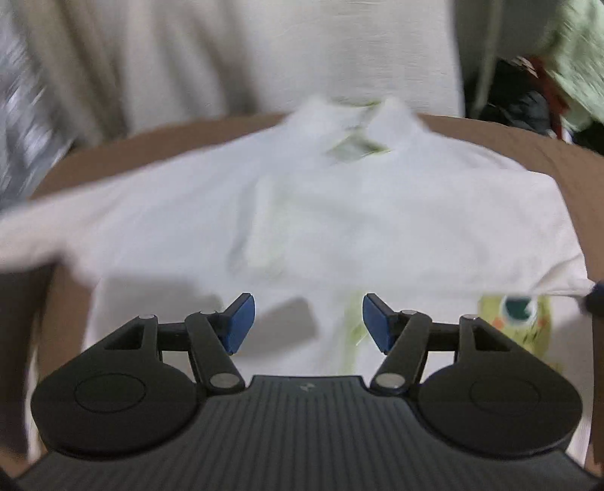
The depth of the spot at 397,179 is 28.4 centimeters.
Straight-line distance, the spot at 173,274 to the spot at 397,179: 25.2 centimeters.
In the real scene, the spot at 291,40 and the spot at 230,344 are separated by 52.2 centimeters, point to point.
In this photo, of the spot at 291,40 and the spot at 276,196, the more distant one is the spot at 291,40.
